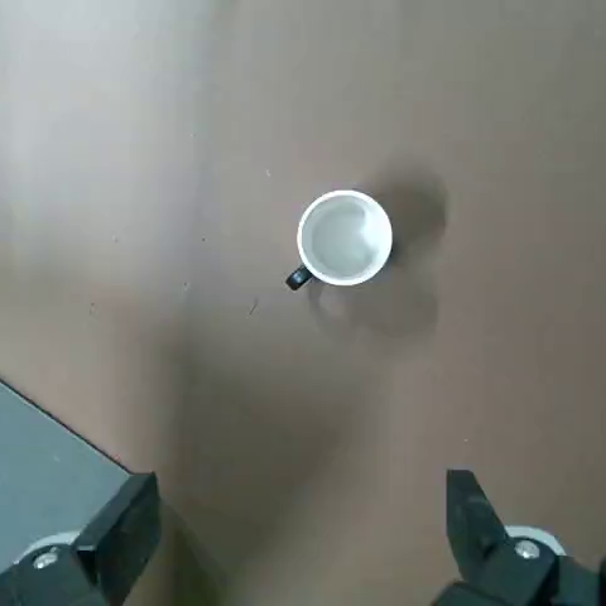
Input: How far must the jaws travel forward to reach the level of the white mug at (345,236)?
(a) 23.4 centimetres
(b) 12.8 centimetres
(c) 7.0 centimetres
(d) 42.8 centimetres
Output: d
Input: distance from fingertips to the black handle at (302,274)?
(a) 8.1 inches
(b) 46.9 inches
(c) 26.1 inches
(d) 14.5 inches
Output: d
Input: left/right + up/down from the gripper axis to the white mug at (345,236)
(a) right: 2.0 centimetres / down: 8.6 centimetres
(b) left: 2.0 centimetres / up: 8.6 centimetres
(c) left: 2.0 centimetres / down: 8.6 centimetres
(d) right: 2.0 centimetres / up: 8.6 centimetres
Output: d
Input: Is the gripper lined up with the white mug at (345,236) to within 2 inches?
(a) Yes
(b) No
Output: b
